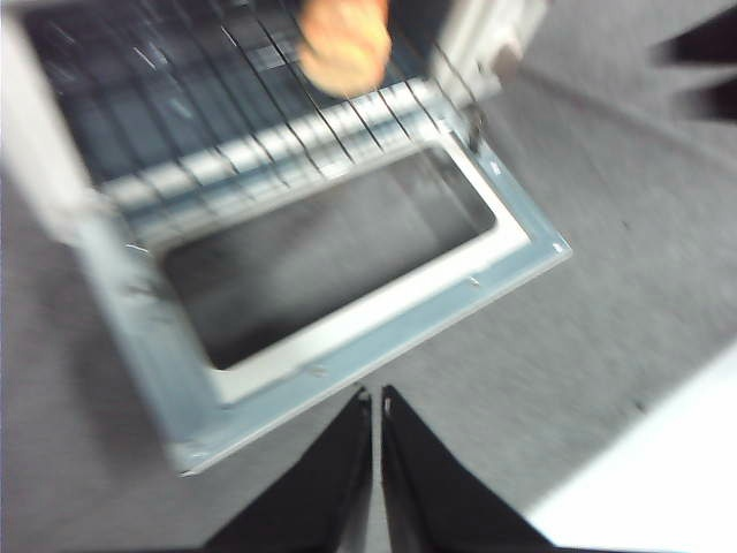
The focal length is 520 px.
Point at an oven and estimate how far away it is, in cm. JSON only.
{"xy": [274, 233], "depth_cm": 38.1}
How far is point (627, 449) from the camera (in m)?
0.37
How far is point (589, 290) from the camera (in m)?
0.42
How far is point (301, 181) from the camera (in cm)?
38.6
